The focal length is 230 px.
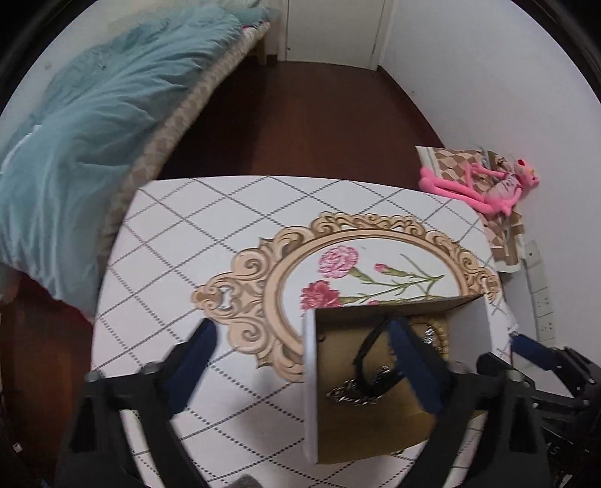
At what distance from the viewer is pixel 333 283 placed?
0.245 m

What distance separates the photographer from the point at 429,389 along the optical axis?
0.066 metres

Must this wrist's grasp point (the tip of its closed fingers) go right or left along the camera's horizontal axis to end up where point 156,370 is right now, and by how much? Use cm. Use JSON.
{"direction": "left", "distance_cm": 5.3}

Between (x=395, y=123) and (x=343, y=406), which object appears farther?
(x=395, y=123)

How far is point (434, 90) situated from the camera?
0.943 m

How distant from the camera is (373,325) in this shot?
221mm

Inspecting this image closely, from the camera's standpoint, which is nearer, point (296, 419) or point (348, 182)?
point (296, 419)

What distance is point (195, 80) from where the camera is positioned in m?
0.429

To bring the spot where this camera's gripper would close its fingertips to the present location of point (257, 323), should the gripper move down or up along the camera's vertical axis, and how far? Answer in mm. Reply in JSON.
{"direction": "down", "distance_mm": 33}

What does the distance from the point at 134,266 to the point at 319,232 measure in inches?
9.32

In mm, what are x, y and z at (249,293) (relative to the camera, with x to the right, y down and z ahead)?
(-55, 40, 234)

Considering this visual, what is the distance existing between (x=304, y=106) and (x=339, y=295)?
4.270 ft

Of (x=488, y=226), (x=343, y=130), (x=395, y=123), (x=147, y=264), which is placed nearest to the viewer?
(x=147, y=264)

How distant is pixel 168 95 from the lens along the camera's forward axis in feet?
1.064

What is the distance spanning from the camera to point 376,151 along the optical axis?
1.020 meters

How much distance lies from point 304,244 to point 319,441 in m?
0.207

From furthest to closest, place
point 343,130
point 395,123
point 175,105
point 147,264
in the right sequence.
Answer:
point 395,123 > point 343,130 > point 175,105 > point 147,264

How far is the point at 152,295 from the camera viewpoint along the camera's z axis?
221 mm

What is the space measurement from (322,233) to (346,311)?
0.118 meters

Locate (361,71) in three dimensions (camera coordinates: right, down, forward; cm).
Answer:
(54.4, -171.3, 158.4)

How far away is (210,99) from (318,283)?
60.34 inches

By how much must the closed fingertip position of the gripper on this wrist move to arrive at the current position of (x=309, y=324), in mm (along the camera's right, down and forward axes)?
(5, 13, 24)

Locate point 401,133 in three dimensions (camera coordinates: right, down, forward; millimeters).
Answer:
(580, -719, 1128)

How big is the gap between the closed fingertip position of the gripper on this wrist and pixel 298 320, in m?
0.100

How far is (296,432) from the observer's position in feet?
0.577

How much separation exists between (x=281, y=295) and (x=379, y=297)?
10.6cm
